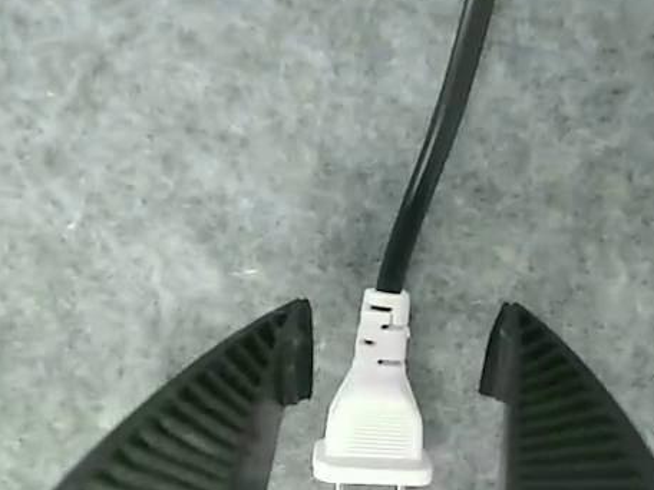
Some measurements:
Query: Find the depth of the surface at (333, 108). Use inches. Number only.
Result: 5.1
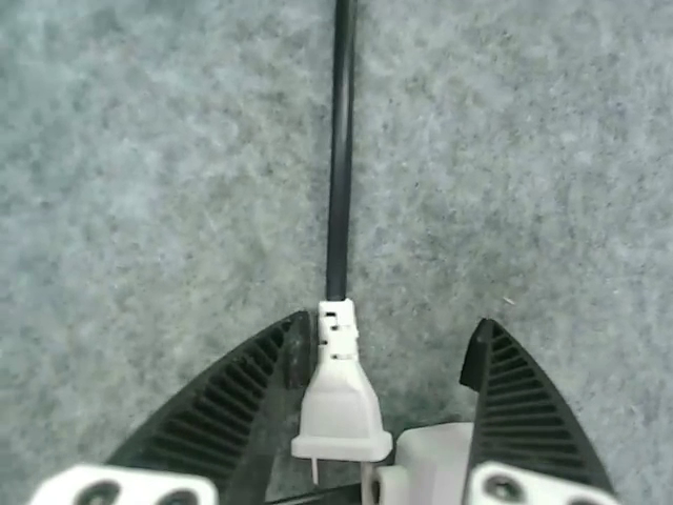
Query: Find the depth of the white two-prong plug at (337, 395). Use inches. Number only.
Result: 4.5
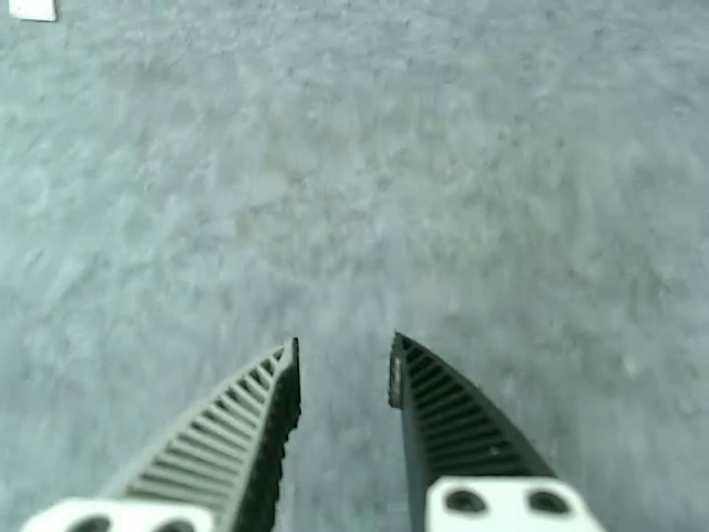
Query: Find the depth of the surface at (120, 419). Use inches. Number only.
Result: 6.4
